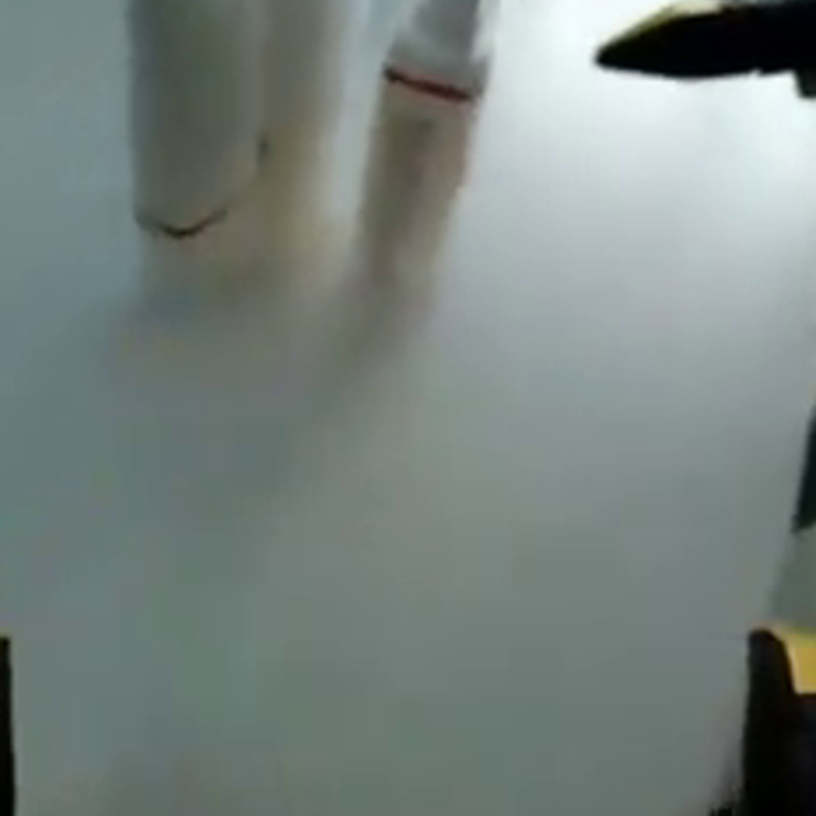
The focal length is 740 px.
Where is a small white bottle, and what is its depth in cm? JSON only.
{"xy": [436, 68], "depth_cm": 20.4}
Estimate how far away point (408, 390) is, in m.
0.233
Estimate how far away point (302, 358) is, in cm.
23.6
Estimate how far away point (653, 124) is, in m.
0.406
